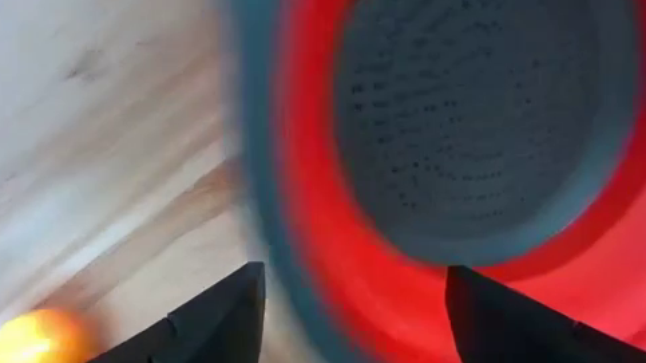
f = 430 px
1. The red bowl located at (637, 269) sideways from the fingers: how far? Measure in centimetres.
13.0 centimetres right
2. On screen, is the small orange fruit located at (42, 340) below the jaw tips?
yes
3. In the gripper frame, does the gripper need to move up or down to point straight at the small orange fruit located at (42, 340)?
down
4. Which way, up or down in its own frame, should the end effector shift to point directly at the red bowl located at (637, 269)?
down
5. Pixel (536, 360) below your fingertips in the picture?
yes
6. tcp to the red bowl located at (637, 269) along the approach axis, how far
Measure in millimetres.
71 millimetres
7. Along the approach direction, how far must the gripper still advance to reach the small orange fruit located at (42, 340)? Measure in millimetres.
18 millimetres
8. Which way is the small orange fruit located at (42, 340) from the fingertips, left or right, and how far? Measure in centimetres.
9.7 centimetres left
